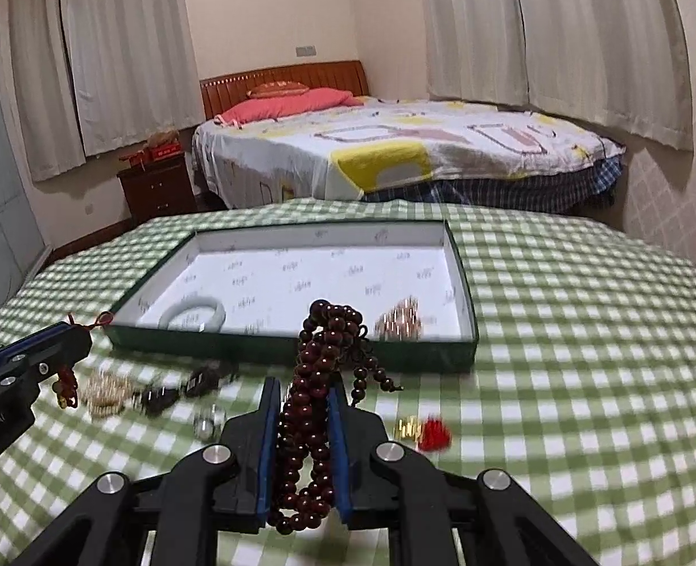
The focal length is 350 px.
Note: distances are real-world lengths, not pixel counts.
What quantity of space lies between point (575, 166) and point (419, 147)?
73.0cm

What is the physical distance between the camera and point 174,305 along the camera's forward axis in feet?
1.089

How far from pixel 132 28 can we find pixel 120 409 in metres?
2.632

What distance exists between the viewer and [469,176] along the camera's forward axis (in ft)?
2.507

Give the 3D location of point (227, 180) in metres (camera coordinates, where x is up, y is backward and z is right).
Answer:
(0.468, -1.455, -0.526)

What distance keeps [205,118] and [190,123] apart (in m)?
0.114

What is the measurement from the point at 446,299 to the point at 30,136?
2782 mm

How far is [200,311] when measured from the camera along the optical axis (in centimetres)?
33.3

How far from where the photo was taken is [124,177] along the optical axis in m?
1.809

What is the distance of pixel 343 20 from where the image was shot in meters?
2.407

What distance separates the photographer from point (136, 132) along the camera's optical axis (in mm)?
1952

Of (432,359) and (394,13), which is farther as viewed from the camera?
(394,13)

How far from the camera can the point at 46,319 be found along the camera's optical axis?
0.349 metres

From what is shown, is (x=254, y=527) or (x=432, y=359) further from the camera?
(x=432, y=359)

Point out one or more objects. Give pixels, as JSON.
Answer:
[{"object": "pearl ring", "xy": [207, 421]}, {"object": "dark red bead bracelet", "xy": [312, 412]}]

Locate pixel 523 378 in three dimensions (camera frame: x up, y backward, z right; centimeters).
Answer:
(-6.8, -23.0, 13.3)

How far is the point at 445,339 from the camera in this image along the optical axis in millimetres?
225

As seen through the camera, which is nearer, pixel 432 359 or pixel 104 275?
pixel 432 359
